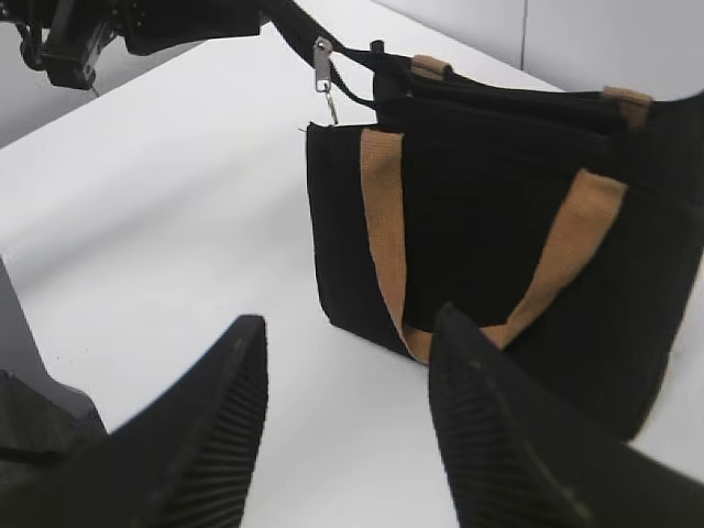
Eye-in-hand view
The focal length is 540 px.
Looking down the gripper's axis, the fingertips are behind the bag @ (347, 336) by 0.252 meters.
